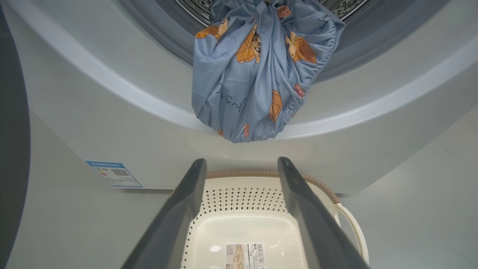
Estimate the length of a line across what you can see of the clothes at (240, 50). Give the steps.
Physical size ~ 12.4 cm
Endpoints: (204, 29), (307, 91)
Apparent size = sqrt((307 - 204)**2 + (91 - 29)**2) = 120 px
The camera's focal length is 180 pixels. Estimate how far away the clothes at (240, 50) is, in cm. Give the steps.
Depth = focal length * physical size / apparent size = 180 * 12.4 / 120 = 18.6 cm
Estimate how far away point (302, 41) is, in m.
0.193
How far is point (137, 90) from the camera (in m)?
0.236
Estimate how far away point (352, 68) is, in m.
0.211
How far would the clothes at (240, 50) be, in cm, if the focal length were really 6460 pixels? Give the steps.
Depth = focal length * physical size / apparent size = 6460 * 12.4 / 120 = 667.5 cm
